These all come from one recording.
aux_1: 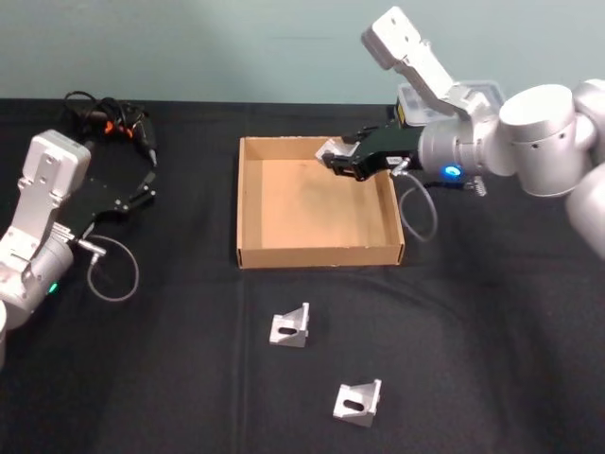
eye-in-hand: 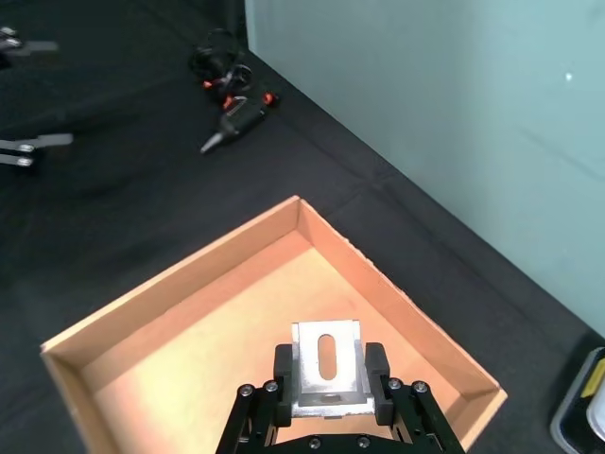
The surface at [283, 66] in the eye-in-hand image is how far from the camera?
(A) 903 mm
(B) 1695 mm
(A) 903 mm
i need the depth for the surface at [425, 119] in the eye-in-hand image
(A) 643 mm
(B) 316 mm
(A) 643 mm
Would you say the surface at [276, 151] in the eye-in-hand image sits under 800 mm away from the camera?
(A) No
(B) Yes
(B) Yes
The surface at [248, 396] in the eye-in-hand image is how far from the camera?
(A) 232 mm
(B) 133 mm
(B) 133 mm
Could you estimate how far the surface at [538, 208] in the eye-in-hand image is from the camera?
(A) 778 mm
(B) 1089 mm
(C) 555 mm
(C) 555 mm
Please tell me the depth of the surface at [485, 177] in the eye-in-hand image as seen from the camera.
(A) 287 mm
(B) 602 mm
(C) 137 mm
(B) 602 mm
